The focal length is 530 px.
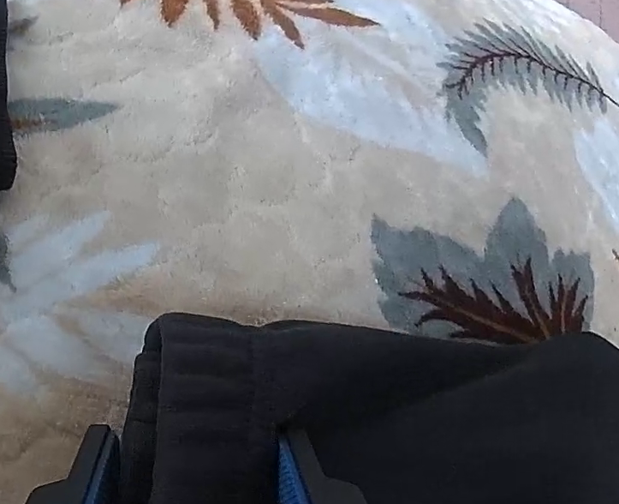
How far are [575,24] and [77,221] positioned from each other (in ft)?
1.467

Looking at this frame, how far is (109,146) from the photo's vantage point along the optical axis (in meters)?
0.155

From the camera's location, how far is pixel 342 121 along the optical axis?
8.26 inches

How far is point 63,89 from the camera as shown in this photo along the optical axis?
15.5 centimetres

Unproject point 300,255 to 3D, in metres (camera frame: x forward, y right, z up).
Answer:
(0.176, -0.003, -0.001)

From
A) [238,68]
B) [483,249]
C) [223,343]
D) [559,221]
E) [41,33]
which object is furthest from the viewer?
[559,221]

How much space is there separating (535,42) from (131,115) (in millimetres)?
314

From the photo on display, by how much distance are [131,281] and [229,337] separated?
3.4 centimetres

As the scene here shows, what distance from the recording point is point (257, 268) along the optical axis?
16.6cm

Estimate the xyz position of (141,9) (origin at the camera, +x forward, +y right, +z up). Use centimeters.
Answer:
(18.4, -6.0, 9.7)

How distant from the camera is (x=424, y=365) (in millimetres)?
157

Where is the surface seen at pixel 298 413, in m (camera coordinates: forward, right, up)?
(0.129, -0.002, -0.040)

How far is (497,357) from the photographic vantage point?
0.173 metres

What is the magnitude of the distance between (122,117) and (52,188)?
36 mm

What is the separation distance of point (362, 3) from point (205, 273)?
0.178 meters

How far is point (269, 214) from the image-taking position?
0.175 m

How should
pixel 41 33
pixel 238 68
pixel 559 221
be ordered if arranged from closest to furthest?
1. pixel 41 33
2. pixel 238 68
3. pixel 559 221

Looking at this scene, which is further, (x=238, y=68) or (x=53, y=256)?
(x=238, y=68)

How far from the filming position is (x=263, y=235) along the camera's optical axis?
0.171 m

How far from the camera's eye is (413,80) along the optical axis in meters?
0.245

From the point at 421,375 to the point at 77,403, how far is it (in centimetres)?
9.9

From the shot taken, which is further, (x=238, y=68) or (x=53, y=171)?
(x=238, y=68)

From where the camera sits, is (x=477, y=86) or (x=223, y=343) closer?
(x=223, y=343)
